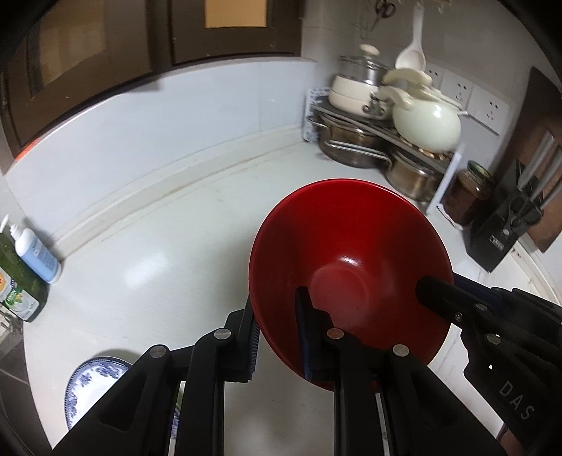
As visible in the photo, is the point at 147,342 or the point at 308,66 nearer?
the point at 147,342

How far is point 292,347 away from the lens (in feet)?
0.332

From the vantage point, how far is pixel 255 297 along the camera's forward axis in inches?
3.64

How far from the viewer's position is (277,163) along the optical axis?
0.499 meters

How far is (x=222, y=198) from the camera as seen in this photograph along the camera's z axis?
41.4cm

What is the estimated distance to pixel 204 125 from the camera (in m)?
0.388

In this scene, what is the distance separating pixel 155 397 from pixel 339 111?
553mm

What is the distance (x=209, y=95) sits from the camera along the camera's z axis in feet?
1.135

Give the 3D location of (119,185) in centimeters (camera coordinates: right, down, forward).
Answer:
(-32.1, -10.7, 34.2)

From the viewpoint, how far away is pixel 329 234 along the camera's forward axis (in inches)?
5.75

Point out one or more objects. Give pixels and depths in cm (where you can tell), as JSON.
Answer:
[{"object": "blue-and-white plate", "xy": [91, 379]}, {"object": "white counter", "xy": [158, 267], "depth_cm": 30.7}, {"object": "glossy red bowl", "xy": [351, 260], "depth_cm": 15.5}]

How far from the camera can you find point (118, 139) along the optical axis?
0.932ft

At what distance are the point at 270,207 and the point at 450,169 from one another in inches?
14.03

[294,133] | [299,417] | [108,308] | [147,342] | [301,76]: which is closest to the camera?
[299,417]

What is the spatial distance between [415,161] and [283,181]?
293 mm

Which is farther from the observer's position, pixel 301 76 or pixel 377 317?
pixel 301 76

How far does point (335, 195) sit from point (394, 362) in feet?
0.332

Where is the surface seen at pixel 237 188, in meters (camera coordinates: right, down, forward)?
(-0.085, -0.105, 0.435)
